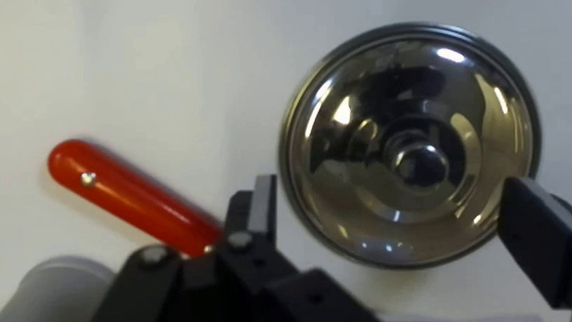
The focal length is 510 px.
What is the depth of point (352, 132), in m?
0.174
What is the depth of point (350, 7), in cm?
17.4
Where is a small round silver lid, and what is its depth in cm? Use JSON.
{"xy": [411, 102], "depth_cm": 17.0}
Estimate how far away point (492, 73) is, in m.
0.172
